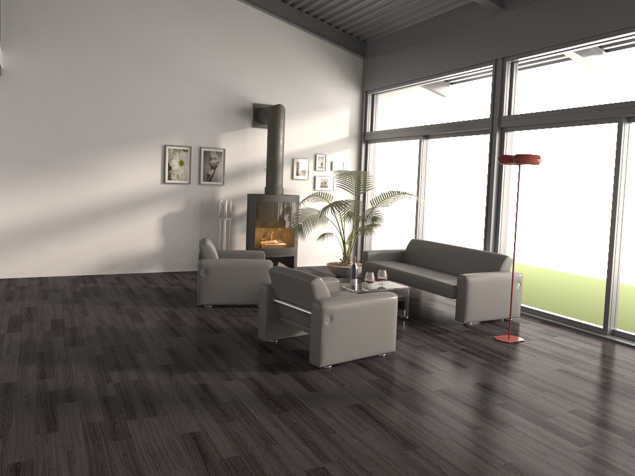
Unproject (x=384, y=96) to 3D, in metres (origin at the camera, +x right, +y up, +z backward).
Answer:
(1.20, 2.17, -9.90)

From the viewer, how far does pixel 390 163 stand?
33.0 ft

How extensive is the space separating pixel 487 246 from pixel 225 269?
3.30 m

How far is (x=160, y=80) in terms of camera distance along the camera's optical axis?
26.7 ft

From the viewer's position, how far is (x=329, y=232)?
9.60 meters

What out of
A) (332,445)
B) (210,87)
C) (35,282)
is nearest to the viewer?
(332,445)

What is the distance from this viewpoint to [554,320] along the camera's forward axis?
6.14 m

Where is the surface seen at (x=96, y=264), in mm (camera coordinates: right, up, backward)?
(-3182, -694, -7911)

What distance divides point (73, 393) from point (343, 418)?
1.80 meters

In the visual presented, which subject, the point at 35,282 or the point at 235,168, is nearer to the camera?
the point at 35,282

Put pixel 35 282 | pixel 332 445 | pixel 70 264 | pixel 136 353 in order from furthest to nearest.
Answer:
1. pixel 70 264
2. pixel 35 282
3. pixel 136 353
4. pixel 332 445

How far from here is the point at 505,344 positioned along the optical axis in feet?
16.9

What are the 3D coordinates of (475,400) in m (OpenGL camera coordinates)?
(1.09, -1.27, -3.78)

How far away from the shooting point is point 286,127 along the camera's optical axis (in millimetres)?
9087

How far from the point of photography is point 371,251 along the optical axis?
24.7 feet

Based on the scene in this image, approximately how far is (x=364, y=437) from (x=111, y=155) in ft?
20.1

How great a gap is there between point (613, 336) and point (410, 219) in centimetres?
509

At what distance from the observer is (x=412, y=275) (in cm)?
648

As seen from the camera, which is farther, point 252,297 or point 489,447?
point 252,297

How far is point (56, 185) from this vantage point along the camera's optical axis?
7606 millimetres

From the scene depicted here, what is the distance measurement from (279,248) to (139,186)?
89.0 inches

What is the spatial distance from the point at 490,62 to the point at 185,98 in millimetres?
4401

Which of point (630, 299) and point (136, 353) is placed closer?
point (136, 353)
